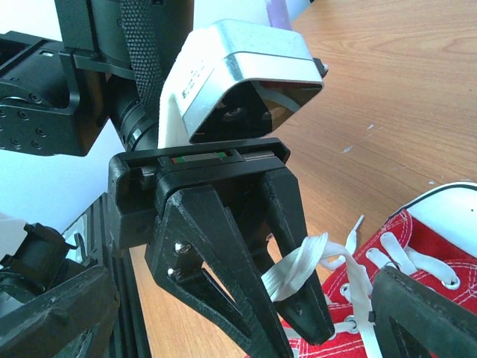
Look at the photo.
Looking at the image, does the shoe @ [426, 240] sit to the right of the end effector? Yes
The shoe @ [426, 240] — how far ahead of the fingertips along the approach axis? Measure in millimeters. The shoe @ [426, 240]: 85 millimeters.
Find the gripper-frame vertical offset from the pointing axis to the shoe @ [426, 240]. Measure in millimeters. Move 48 millimeters down.
